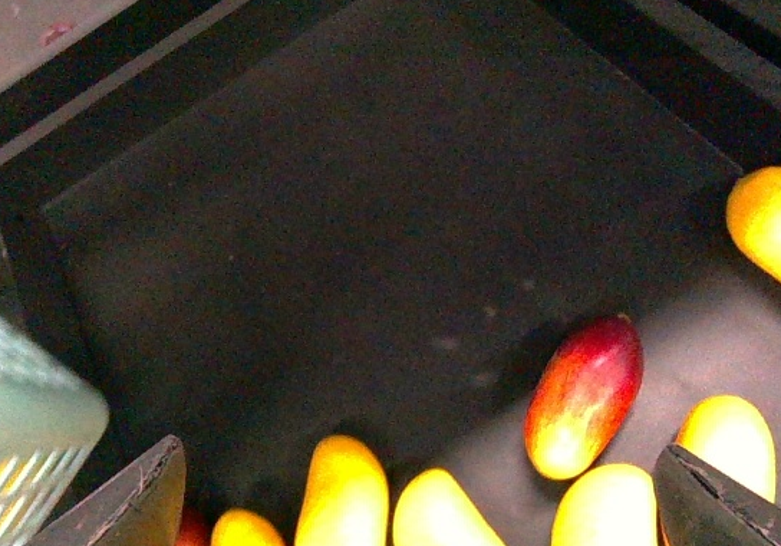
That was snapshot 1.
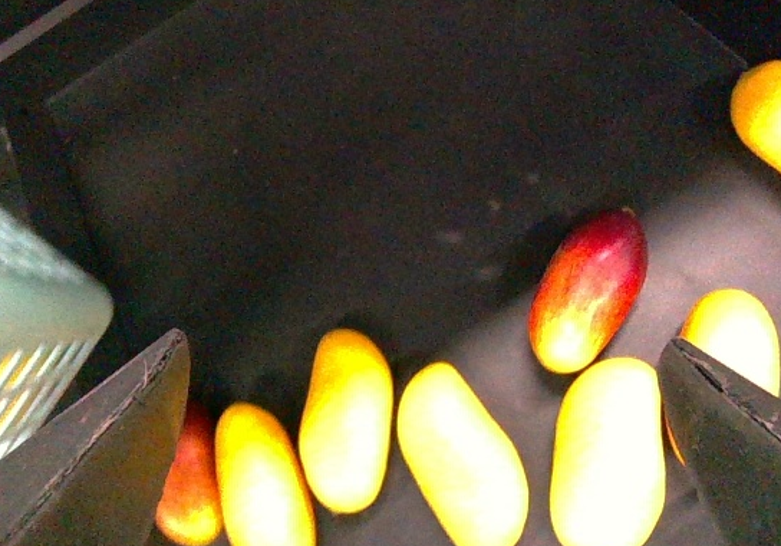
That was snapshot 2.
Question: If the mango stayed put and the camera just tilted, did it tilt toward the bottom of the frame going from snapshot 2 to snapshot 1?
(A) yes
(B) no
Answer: B

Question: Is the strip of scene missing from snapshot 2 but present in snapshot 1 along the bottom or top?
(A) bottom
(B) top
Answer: B

